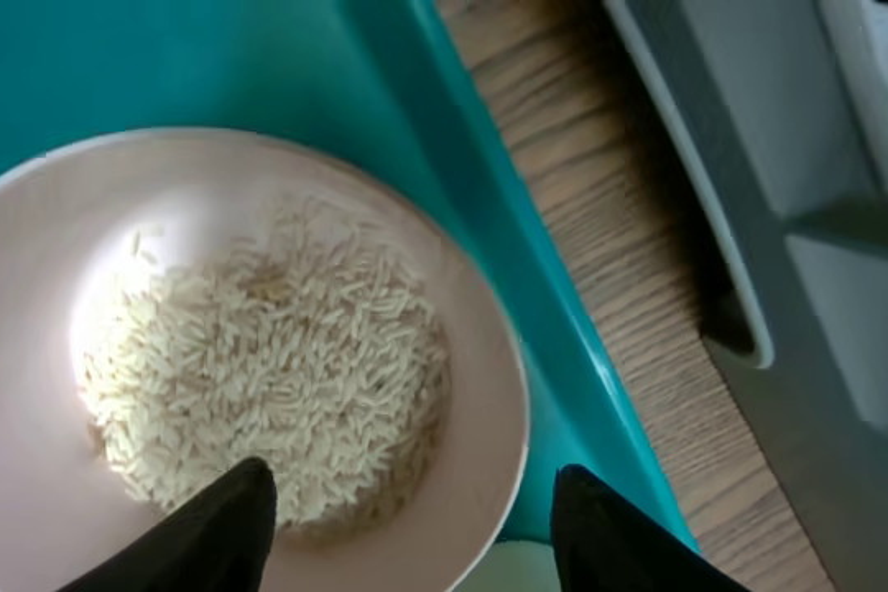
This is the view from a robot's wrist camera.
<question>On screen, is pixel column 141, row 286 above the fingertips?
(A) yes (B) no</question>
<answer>(A) yes</answer>
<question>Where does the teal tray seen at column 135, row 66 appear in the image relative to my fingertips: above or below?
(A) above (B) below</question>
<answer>(A) above</answer>
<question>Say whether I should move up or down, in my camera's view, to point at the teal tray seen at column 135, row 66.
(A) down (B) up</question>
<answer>(B) up</answer>
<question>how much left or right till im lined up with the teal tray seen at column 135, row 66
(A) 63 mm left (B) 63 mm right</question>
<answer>(A) 63 mm left</answer>
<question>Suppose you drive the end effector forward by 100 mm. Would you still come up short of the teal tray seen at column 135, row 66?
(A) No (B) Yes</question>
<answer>(A) No</answer>
